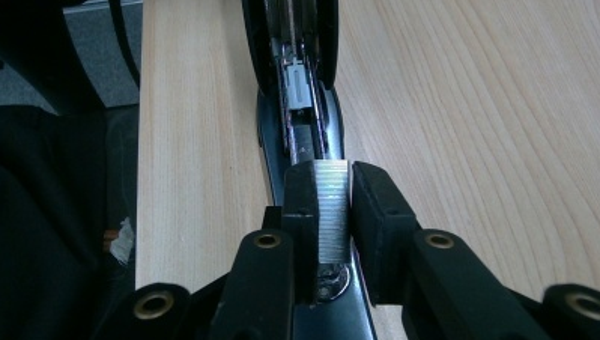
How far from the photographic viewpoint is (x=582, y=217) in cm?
18.6

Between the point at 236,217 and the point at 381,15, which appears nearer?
the point at 236,217

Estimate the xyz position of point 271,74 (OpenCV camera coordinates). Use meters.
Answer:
(-0.016, -0.054, 0.186)

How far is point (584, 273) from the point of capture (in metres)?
0.174

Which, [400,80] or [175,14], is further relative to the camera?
[175,14]

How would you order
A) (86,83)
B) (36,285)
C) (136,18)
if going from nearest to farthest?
(36,285) → (86,83) → (136,18)

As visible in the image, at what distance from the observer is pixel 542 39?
0.238 metres

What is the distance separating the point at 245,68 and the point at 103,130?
181mm

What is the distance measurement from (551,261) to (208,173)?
0.203 meters

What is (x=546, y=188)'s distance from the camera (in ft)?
0.634

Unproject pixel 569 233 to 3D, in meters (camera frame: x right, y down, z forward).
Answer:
(0.153, 0.036, 0.182)

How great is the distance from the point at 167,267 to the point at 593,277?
231 mm

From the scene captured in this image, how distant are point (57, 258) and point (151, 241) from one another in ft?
0.244

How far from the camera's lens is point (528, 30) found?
0.242 meters

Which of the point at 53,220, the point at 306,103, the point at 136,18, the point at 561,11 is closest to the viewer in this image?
the point at 306,103

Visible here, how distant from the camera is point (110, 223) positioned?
278 millimetres

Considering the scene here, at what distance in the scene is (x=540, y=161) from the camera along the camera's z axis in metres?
0.200

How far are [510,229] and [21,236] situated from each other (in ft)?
0.978

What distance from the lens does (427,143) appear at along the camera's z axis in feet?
0.681

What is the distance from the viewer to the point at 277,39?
0.599 ft

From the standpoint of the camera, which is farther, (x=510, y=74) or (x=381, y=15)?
(x=381, y=15)

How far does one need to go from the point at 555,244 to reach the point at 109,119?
38.2cm

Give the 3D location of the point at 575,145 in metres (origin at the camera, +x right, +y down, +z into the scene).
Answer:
(0.175, -0.016, 0.204)
